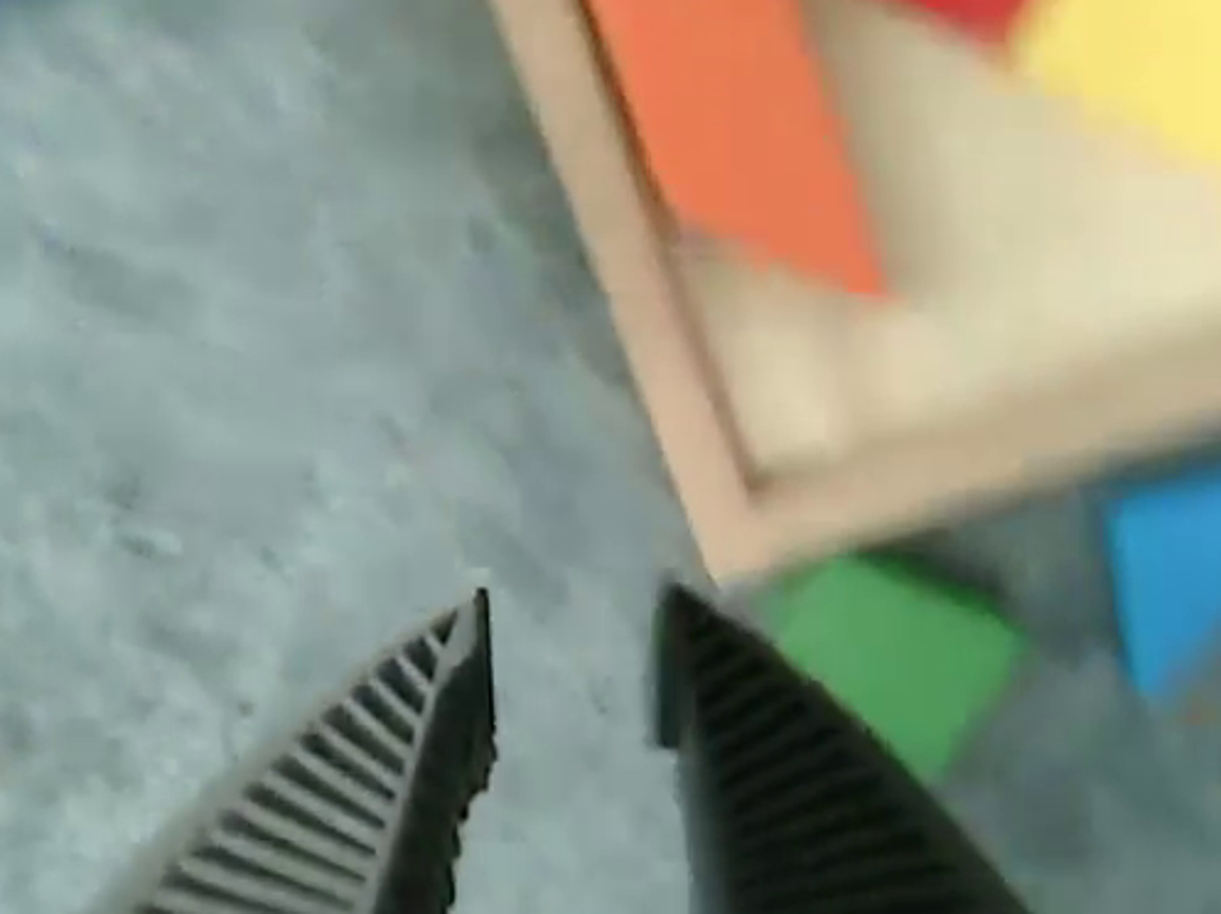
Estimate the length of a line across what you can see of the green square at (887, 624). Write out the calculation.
Real size ≈ 3.8 cm
Endpoints: (821, 564), (983, 711)
Apparent size = sqrt((983 - 821)^2 + (711 - 564)^2) = 219 px
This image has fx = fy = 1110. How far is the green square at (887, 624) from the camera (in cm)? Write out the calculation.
Depth = focal length * real size / apparent size = 1110 * 3.8 / 219 = 19.3 cm
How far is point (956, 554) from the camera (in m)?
0.18
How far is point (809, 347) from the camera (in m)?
0.17
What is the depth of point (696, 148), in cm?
15.8
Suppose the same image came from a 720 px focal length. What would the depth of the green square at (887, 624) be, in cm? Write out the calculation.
Depth = focal length * real size / apparent size = 720 * 3.8 / 219 = 12.5 cm
